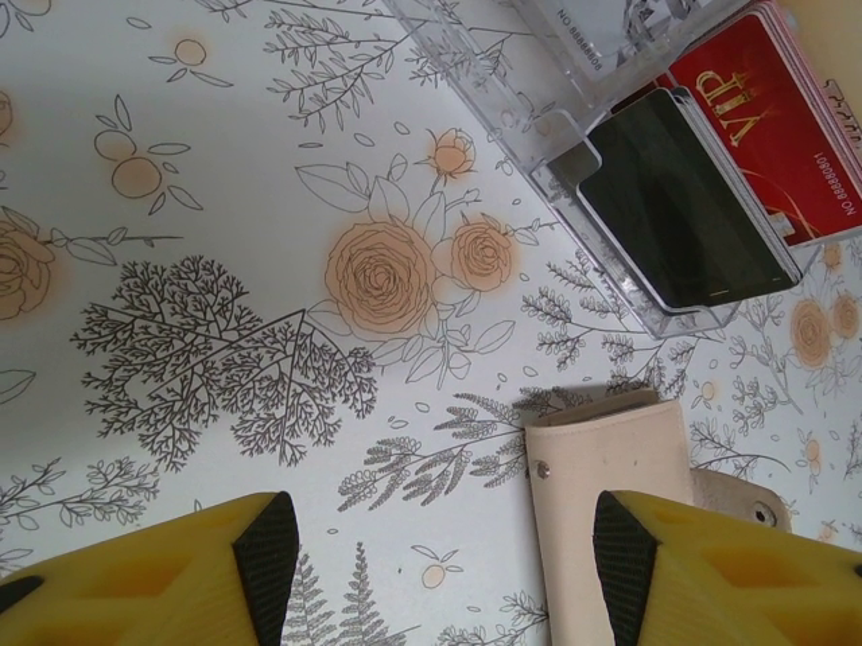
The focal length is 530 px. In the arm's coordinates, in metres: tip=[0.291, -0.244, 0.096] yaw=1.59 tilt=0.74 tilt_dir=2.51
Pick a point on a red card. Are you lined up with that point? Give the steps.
Red card: at (754, 94)
Going straight down, the gripper lands at: (320, 460)
Gap right in the picture ≈ 0.126 m
Gap up in the picture ≈ 0.118 m
Picture right, in the arm's axes = (cos(yaw), sin(yaw)) = (cos(1.59), sin(1.59)) = (-0.019, 1.000)
Picture up, in the arm's axes = (-sin(yaw), cos(yaw)) = (-1.000, -0.019)
Move = gap right * picture right + gap up * picture up = 0.126 * (-0.019, 1.000) + 0.118 * (-1.000, -0.019) = (-0.120, 0.124) m
Target = tip + move = (0.291, -0.244) + (-0.120, 0.124) = (0.171, -0.120) m
Length of the move = sqrt((-0.120)^2 + 0.124^2) = 0.173 m
Lined up (within 0.02 m)? 0.173 >= 0.02, so no
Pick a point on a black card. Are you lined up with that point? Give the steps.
Black card: at (687, 202)
Going straight down, the gripper lands at: (320, 460)
Gap right in the picture ≈ 0.125 m
Gap up in the picture ≈ 0.089 m
Picture right, in the arm's axes = (cos(yaw), sin(yaw)) = (cos(1.59), sin(1.59)) = (-0.019, 1.000)
Picture up, in the arm's axes = (-sin(yaw), cos(yaw)) = (-1.000, -0.019)
Move = gap right * picture right + gap up * picture up = 0.125 * (-0.019, 1.000) + 0.089 * (-1.000, -0.019) = (-0.091, 0.123) m
Target = tip + move = (0.291, -0.244) + (-0.091, 0.123) = (0.200, -0.121) m
Length of the move = sqrt((-0.091)^2 + 0.123^2) = 0.153 m
Lined up (within 0.02 m)? 0.153 >= 0.02, so no
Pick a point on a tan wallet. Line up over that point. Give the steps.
Tan wallet: at (606, 459)
Going straight down, the gripper lands at: (320, 460)
Gap right in the picture ≈ 0.103 m
Gap up in the picture ≈ -0.006 m
Picture right, in the arm's axes = (cos(yaw), sin(yaw)) = (cos(1.59), sin(1.59)) = (-0.019, 1.000)
Picture up, in the arm's axes = (-sin(yaw), cos(yaw)) = (-1.000, -0.019)
Move = gap right * picture right + gap up * picture up = 0.103 * (-0.019, 1.000) + (-0.006) * (-1.000, -0.019) = (0.004, 0.103) m
Target = tip + move = (0.291, -0.244) + (0.004, 0.103) = (0.295, -0.141) m
Length of the move = sqrt(0.004^2 + 0.103^2) = 0.103 m
Lined up before the move (within 0.02 m)? 0.103 >= 0.02, so no
